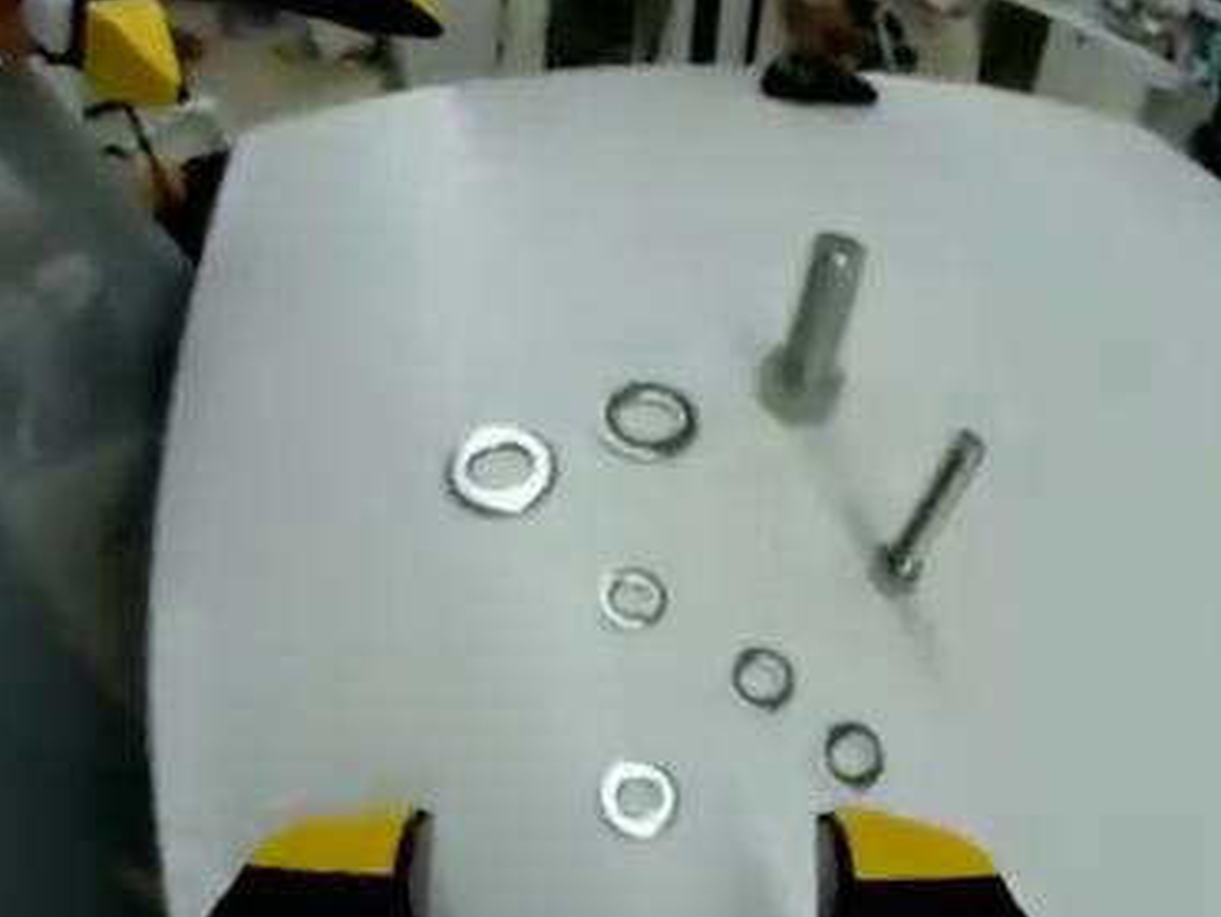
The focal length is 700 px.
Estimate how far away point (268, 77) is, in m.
2.835
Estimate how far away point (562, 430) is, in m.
0.238
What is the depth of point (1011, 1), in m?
1.879
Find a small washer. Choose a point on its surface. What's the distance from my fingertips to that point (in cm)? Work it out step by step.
Where the fingertips would meet: pixel (614, 832), depth ≈ 12.5 cm
Small washer: pixel (641, 397), depth ≈ 24.8 cm
Forward = object depth - fingertip depth = 24.8 - 12.5 = 12.3 cm
Right of the fingertips ≈ 1.3 cm
Down from the fingertips ≈ -10.3 cm
Straight-line distance = √(forward² + right² + down²) = √(12.3² + 1.3² + (-10.3)²) = 16.1 cm
